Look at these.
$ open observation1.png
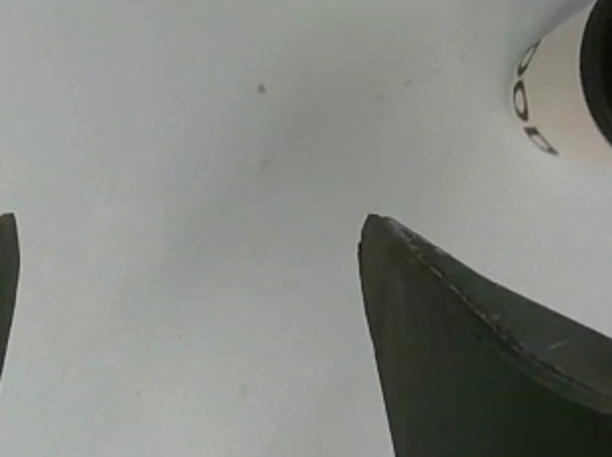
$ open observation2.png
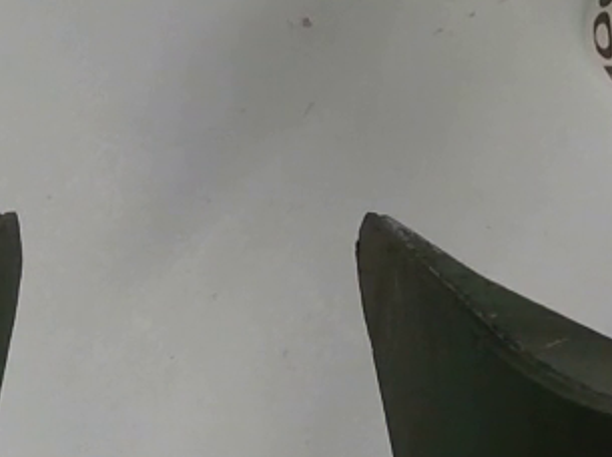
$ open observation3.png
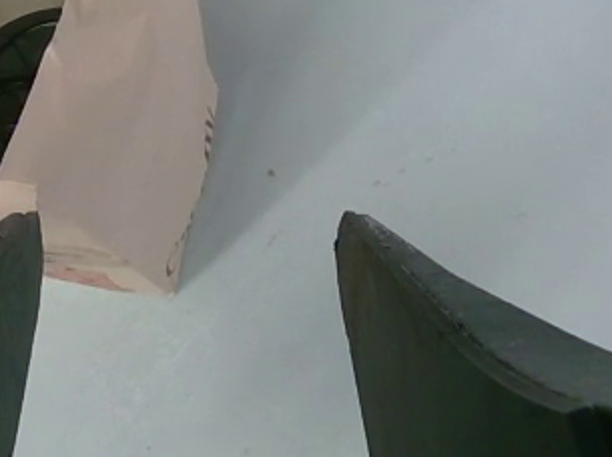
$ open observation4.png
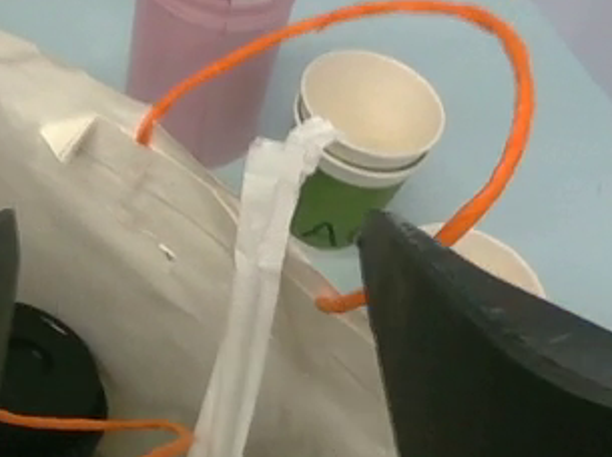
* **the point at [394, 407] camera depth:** 5.4 in
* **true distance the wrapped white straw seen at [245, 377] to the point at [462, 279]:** 4.9 in
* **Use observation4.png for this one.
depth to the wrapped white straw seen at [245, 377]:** 8.8 in
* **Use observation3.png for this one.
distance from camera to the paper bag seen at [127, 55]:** 7.8 in
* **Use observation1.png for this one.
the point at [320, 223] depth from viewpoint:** 15.2 in
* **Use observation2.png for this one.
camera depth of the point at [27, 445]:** 13.9 in
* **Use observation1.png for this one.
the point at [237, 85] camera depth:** 14.8 in
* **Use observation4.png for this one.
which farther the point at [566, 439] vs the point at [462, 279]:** the point at [462, 279]
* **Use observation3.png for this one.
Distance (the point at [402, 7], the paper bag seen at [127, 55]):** 11.2 in
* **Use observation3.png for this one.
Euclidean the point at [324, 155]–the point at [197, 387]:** 5.6 in
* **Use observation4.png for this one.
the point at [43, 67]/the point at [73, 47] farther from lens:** the point at [73, 47]
